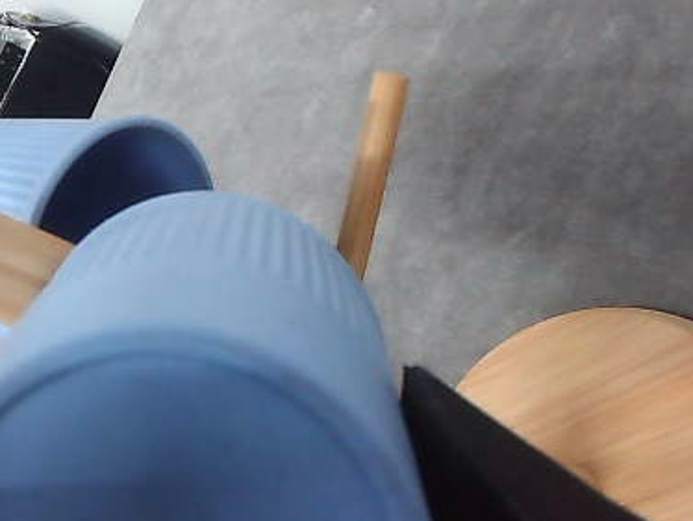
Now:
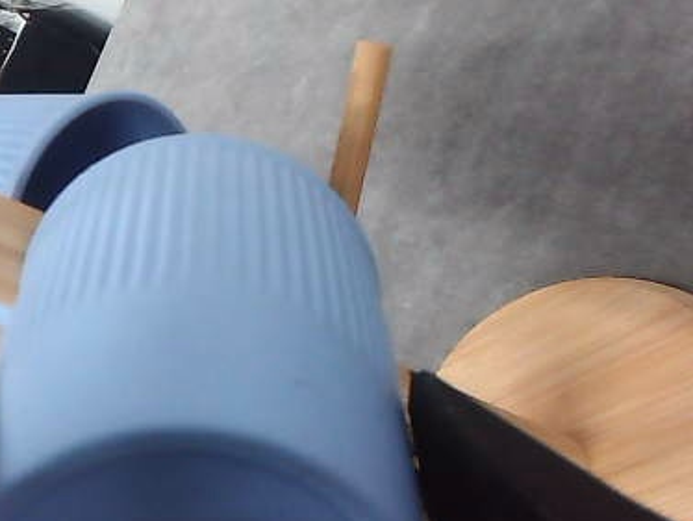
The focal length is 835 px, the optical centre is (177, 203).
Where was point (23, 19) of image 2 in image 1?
[33, 36]
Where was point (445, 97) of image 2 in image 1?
[457, 123]
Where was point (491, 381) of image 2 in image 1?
[504, 409]
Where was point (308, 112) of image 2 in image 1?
[319, 135]
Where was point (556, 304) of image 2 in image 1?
[570, 334]
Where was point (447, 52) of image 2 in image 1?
[459, 78]
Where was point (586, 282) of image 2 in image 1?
[599, 312]
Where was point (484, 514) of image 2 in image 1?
on the gripper
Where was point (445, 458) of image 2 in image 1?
on the gripper
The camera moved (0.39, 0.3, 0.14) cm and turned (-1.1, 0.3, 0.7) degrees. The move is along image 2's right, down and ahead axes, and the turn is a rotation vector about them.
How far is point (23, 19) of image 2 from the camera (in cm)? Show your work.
In image 1: (33, 36)
Lens distortion: small
Corrected for the turn = (33, 36) rotated by (1.1, -0.3, -0.7) degrees = (26, 21)
Parallax in x = 26 - 23 = 3 px, too small to triangulate
Depth by eye: about 178.5 cm
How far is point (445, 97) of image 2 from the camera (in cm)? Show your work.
In image 1: (457, 123)
Lens distortion: small
Corrected for the turn = (457, 123) rotated by (1.1, -0.3, -0.7) degrees = (452, 104)
Parallax in x = 452 - 445 = 7 px, too small to triangulate
Depth by eye: about 44.1 cm
